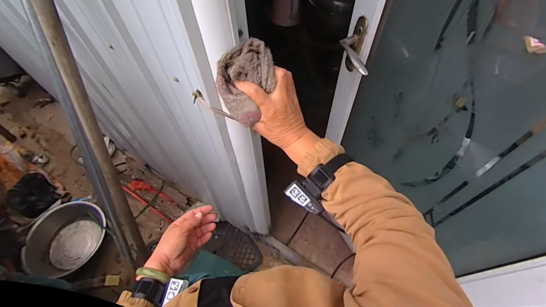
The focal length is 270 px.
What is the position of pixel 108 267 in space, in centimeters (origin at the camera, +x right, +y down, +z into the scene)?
(-80.6, 55.8, 133.1)

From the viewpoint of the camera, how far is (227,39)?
0.40 metres

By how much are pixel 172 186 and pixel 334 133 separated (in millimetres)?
1019

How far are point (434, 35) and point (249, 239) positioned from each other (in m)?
1.28

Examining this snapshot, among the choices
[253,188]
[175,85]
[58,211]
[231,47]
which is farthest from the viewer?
[58,211]

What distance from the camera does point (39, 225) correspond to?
1.37 metres

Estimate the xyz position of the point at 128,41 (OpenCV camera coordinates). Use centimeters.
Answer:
(-30.6, -23.8, 57.4)

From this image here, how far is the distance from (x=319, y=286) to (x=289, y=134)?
232 mm

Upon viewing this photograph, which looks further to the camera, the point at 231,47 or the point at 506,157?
the point at 506,157

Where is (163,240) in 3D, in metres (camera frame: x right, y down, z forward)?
(-0.212, 0.168, 0.523)

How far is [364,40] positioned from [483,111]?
0.29 meters

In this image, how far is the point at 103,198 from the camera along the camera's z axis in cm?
89.9

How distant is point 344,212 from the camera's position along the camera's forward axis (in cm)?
40.8

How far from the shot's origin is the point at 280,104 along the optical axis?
43.9 cm

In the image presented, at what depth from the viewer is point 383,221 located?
1.170 feet

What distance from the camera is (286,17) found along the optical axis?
1396 mm

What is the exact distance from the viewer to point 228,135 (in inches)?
24.35

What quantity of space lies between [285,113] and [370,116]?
1.269 feet

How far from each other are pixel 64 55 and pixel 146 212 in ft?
3.65

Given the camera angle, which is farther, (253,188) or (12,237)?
(12,237)

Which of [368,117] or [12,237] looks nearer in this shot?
[368,117]

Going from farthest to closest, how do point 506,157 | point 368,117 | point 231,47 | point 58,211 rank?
1. point 58,211
2. point 368,117
3. point 506,157
4. point 231,47

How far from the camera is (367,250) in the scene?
0.35m
